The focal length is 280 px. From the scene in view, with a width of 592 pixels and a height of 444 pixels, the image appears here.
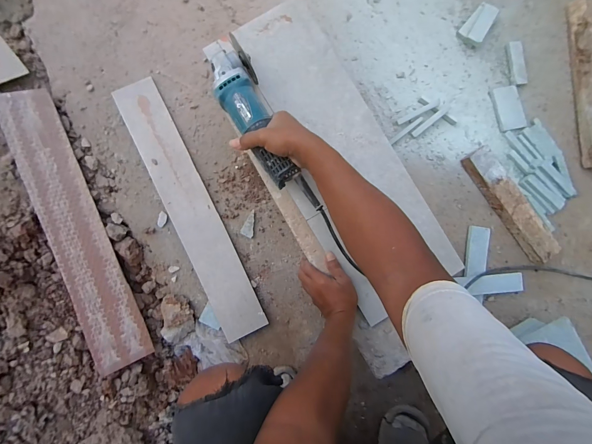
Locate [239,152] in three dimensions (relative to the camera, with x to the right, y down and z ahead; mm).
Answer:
(-126, -155, 635)

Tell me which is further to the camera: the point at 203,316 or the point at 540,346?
the point at 203,316

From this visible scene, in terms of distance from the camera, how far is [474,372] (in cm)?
20.0

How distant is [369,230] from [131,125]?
57.2 cm

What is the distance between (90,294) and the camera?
565 mm

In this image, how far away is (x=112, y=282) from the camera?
0.581 meters

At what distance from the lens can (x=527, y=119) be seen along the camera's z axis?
65.4cm

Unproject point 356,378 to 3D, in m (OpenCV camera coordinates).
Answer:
(0.137, 0.351, 0.639)

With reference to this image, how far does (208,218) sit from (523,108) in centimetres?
75.3

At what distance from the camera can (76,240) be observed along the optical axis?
574 millimetres

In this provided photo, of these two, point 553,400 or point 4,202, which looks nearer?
point 553,400

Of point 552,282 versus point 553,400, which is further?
point 552,282

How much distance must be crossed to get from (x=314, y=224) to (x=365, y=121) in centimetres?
21.3

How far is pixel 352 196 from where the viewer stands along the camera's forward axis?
355mm

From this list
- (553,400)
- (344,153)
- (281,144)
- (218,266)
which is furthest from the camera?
(218,266)

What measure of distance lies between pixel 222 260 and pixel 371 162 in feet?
1.204

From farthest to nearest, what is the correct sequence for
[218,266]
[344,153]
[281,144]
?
[218,266] → [344,153] → [281,144]

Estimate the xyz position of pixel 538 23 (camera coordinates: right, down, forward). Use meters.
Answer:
(0.581, -0.475, 0.680)

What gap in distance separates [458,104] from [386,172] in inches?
11.77

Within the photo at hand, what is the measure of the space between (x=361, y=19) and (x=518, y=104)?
1.341 ft

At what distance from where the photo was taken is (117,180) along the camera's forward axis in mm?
630

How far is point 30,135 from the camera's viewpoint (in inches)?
22.88

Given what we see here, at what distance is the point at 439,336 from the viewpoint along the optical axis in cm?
23.1
